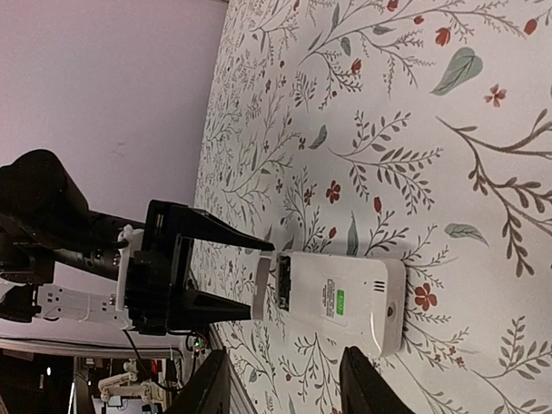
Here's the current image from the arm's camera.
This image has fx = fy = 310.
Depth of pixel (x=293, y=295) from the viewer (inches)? 9.0 in
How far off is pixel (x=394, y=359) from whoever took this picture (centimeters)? 15.1 cm
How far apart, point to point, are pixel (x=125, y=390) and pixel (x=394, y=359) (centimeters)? 150.3 cm
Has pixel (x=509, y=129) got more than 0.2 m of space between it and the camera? No
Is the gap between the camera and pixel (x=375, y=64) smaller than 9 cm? No
